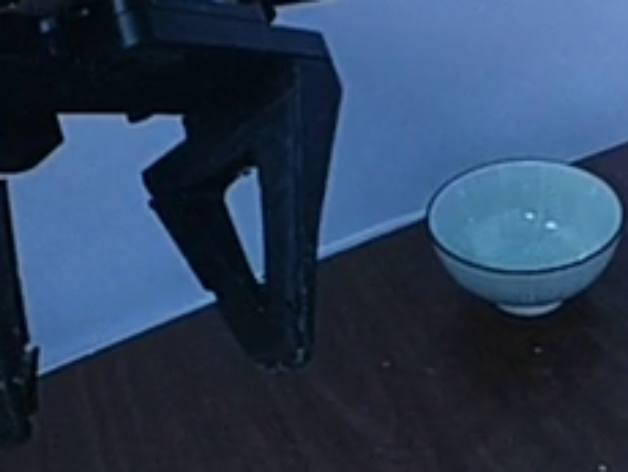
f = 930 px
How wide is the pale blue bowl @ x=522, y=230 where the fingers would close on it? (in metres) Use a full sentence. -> Measured across, the pale blue bowl @ x=522, y=230 comes to 0.108 metres.
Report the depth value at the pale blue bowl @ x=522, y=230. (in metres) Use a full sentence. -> The pale blue bowl @ x=522, y=230 sits 0.555 metres from the camera.
